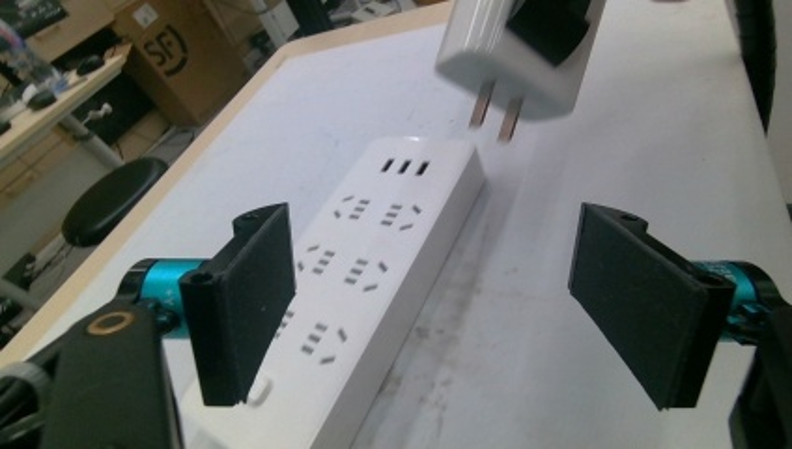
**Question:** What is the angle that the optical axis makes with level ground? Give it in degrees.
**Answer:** 43 deg

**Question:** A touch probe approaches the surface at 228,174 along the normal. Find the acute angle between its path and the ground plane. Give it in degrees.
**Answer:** 90 deg

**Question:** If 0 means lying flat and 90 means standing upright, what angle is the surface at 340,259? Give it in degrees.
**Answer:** 1 deg

